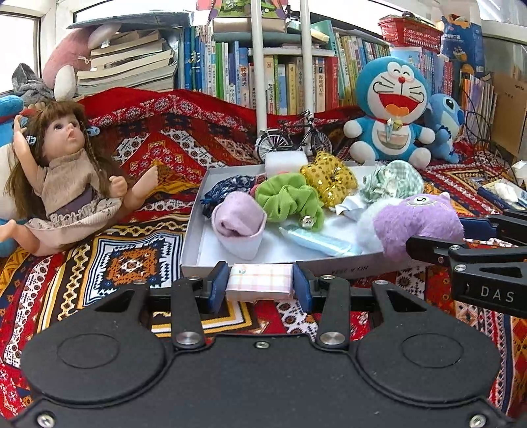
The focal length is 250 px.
**If the small pink plaid packet at pixel 260,281 gets picked up only if it is not closer to the camera than the green scrunchie at pixel 288,200, does the small pink plaid packet at pixel 260,281 get picked up?
1) no 2) yes**
1

**Sweeping sideways from the photo's centre, which direction gets you to the edge without ever passing the patterned red cloth at pixel 131,263, left or right?
1) right 2) left**
1

**Dragging the mouse pointer from the doll at pixel 69,171 to the pink sock roll at pixel 238,223 in this image, which way would it move, left or right?
1) right 2) left**
1

**If this photo were placed immediately to the right of another photo, would the patterned red cloth at pixel 131,263 be closer to the join than to this photo's outer edge?
1) no 2) yes**
2

**To push the pink sock roll at pixel 238,223 away from the doll at pixel 69,171, should I put my hand on the right or left side of the pink sock roll at pixel 238,223, as seen from the camera?
1) left 2) right**
1

